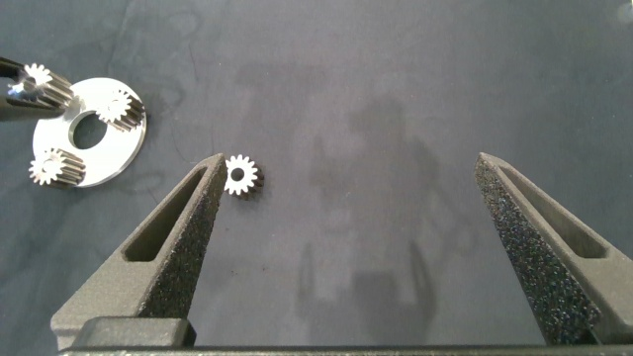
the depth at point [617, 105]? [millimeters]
331
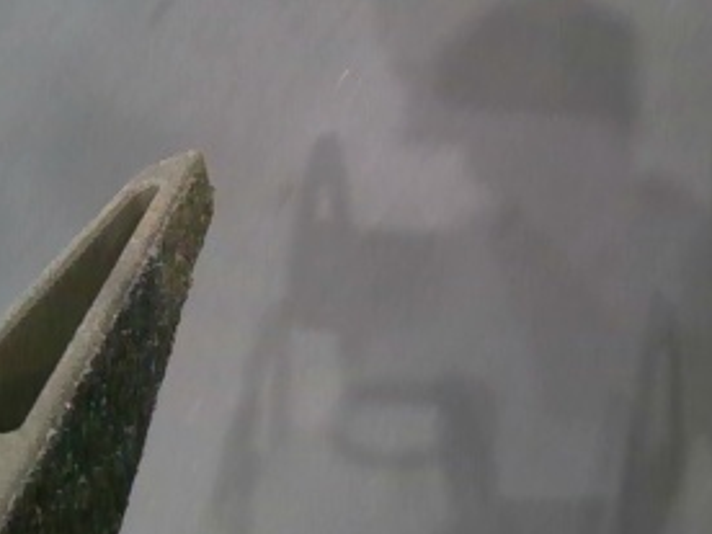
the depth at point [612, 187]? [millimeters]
212
